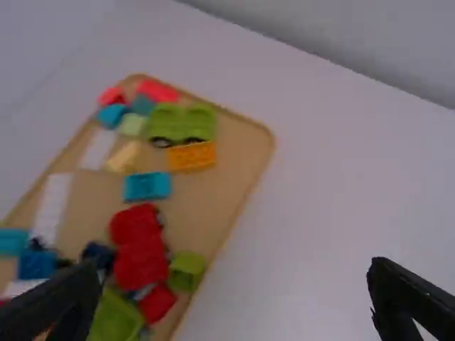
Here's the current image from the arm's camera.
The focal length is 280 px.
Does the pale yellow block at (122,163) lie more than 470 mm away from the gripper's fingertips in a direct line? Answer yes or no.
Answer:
No.
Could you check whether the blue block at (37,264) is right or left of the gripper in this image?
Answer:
Left.
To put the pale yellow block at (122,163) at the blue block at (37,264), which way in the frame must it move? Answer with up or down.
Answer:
Down.
